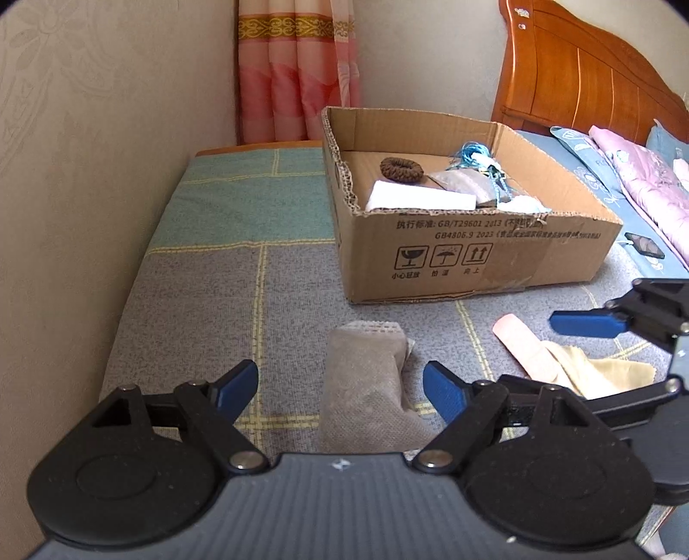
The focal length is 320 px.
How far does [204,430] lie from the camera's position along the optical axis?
2.68 inches

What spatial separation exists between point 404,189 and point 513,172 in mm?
193

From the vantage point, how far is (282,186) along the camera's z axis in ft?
1.07

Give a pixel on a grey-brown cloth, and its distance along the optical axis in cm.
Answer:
(366, 387), 15.7 cm

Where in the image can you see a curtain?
[297,73]

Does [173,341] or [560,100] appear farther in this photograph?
[560,100]

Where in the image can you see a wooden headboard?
(581, 77)

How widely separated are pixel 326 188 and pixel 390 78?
969 mm

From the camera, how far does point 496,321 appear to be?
8.54 inches

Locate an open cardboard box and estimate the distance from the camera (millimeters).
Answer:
[473, 258], 199 millimeters

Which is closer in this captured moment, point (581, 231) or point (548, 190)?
point (581, 231)

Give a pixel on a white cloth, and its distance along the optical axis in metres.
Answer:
(422,198), 0.269 metres

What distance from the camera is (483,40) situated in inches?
34.34

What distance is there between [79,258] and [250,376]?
6.32 inches

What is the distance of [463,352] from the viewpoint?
0.20m

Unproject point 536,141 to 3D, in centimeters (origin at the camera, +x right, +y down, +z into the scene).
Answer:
(70.5, -53.5, 90.9)

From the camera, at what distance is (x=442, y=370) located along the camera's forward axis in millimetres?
125

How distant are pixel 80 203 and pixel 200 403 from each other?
19.1cm

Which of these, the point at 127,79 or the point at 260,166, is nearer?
the point at 127,79

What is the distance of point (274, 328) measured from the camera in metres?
0.21

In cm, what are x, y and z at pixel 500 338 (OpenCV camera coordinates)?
(11.1, 3.4, 20.1)

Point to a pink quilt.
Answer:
(646, 185)

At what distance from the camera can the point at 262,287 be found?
22.9 cm
